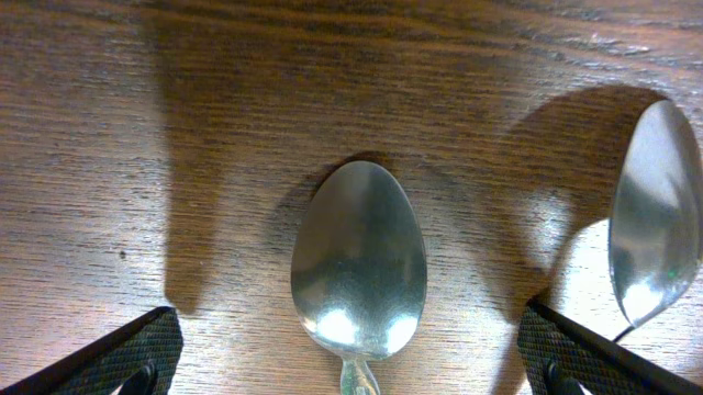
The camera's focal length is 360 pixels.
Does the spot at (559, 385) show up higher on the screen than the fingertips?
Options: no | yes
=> no
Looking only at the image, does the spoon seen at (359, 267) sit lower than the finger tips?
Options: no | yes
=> no
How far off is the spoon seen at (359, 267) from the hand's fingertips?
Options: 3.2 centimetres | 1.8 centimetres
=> 3.2 centimetres
